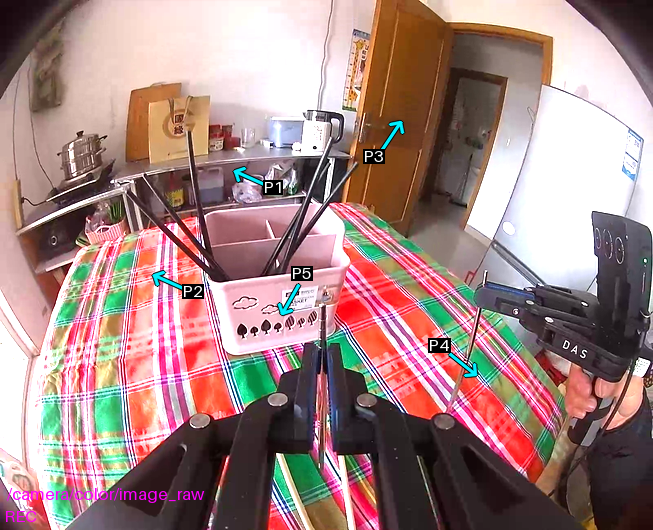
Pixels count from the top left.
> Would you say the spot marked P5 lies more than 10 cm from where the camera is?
yep
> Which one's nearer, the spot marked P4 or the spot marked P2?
the spot marked P4
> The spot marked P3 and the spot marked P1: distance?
approx. 108.5 cm
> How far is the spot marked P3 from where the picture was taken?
approx. 127.3 cm
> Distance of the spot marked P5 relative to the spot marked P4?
approx. 27.9 cm
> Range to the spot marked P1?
approx. 138.8 cm
